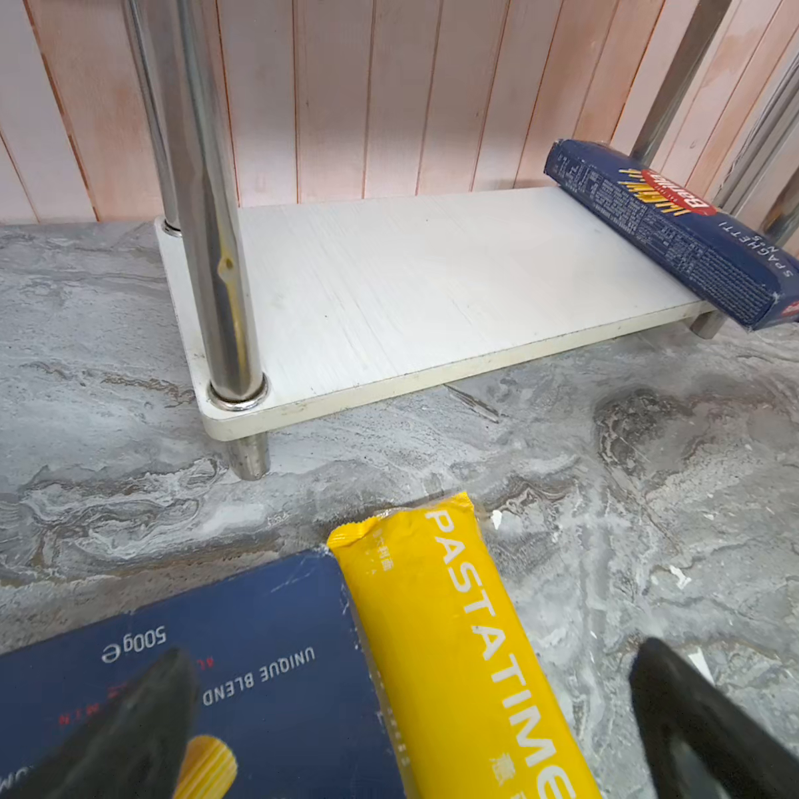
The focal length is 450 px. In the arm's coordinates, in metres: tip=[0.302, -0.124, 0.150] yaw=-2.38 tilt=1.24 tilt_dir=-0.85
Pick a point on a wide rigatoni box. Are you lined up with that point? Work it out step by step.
Wide rigatoni box: pixel (236, 664)
Where the gripper would land, going straight down: (380, 738)
Gap right in the image ≈ -0.049 m
Gap up in the image ≈ 0.018 m
Image right, in the arm's axes = (cos(yaw), sin(yaw)) = (cos(-2.38), sin(-2.38)) = (-0.724, -0.690)
Image up, in the arm's axes = (-sin(yaw), cos(yaw)) = (0.690, -0.724)
Move = gap right × image right + gap up × image up = -0.049 × (-0.724, -0.690) + 0.018 × (0.690, -0.724) = (0.048, 0.021) m
New position = tip + move = (0.302, -0.124) + (0.048, 0.021) = (0.350, -0.103) m
Length of the move = √(0.048² + 0.021²) = 0.052 m
Lined up (within 0.02 m)? 0.052 ≥ 0.02, so no
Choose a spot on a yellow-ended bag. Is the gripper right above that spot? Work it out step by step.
Yellow-ended bag: pixel (463, 643)
Where the gripper would land, going straight down: (380, 738)
Gap right in the image ≈ 0.041 m
Gap up in the image ≈ 0.043 m
Image right, in the arm's axes = (cos(yaw), sin(yaw)) = (cos(-2.38), sin(-2.38)) = (-0.724, -0.690)
Image up, in the arm's axes = (-sin(yaw), cos(yaw)) = (0.690, -0.724)
Move = gap right × image right + gap up × image up = 0.041 × (-0.724, -0.690) + 0.043 × (0.690, -0.724) = (0.000, -0.059) m
New position = tip + move = (0.302, -0.124) + (0.000, -0.059) = (0.302, -0.183) m
Length of the move = √(0.000² + (-0.059)²) = 0.059 m
Lined up (within 0.02 m)? 0.059 ≥ 0.02, so no
